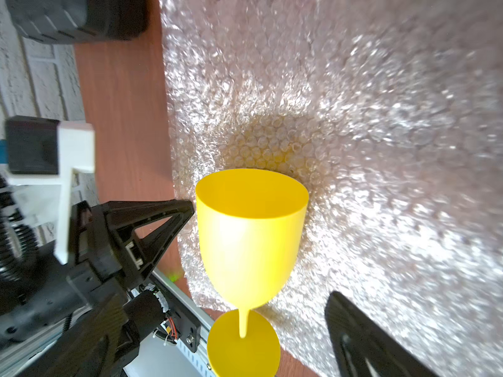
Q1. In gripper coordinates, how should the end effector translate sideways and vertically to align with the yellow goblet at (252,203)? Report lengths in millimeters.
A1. Right by 10 millimeters; up by 22 millimeters

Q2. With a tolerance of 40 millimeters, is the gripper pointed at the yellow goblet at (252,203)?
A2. Yes

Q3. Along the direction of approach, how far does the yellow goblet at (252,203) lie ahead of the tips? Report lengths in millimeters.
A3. 48 millimeters

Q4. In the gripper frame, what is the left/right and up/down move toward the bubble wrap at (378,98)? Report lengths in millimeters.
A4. Right by 88 millimeters; up by 75 millimeters

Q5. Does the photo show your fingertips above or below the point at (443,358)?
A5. Above

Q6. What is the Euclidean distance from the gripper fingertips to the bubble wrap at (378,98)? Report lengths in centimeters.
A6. 13.9 centimeters

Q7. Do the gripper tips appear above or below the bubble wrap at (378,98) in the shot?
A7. Below

